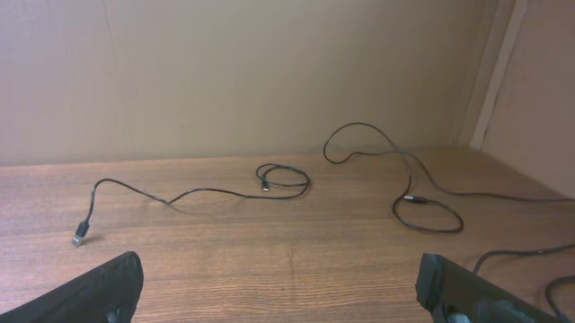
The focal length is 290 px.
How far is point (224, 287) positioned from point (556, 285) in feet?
1.212

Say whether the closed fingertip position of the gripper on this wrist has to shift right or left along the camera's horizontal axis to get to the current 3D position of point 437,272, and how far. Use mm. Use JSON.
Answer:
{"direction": "right", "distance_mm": 46}

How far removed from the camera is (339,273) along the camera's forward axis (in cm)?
33.7

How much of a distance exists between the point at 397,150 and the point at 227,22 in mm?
452

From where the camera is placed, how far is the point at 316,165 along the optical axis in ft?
1.949

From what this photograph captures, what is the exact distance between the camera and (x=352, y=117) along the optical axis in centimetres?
63.8

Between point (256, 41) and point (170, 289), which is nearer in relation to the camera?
point (170, 289)

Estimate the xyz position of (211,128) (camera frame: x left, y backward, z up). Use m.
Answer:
(0.154, -0.613, 0.068)

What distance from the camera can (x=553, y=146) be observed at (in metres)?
0.521

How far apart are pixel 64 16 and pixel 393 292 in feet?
2.162

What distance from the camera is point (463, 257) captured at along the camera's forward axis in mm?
361

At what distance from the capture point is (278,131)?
0.632 meters

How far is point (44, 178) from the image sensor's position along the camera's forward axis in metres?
0.537

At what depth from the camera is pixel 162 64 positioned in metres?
0.547

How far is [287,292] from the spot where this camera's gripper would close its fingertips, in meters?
0.243

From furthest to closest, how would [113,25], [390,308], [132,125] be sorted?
[132,125]
[113,25]
[390,308]

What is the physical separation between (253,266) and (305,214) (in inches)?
4.99

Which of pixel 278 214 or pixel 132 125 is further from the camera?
pixel 132 125

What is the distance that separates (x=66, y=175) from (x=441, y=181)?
27.80 inches

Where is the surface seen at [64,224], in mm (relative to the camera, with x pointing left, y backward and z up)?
(317, -414, -92)

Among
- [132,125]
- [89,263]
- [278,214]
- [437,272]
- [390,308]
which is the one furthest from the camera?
[132,125]

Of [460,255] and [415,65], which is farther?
[415,65]

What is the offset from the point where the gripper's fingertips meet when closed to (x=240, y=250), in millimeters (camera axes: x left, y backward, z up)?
(56, -275, -80)

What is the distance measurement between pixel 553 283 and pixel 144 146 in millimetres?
685

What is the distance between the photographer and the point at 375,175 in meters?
0.559

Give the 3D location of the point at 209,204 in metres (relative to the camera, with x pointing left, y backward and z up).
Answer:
(0.120, -0.466, -0.069)

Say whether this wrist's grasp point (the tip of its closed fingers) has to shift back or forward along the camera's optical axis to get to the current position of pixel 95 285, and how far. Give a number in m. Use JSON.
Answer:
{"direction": "back", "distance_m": 0.023}
